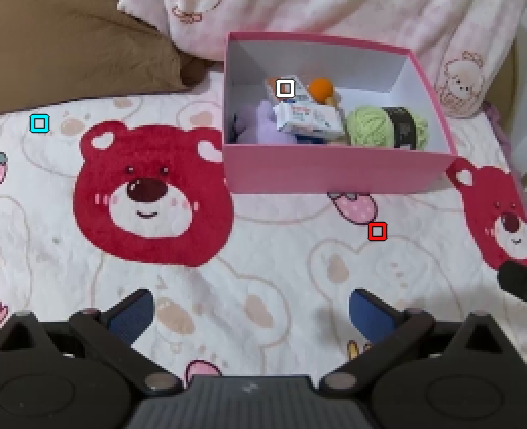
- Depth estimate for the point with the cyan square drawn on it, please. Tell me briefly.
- 41.5 cm or so.
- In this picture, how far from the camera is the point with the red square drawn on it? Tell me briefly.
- I'd say 38.0 cm.
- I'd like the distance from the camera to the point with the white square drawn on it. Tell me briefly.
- Looks like 41.9 cm.
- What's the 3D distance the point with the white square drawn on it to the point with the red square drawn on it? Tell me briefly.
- Close to 23.7 cm.
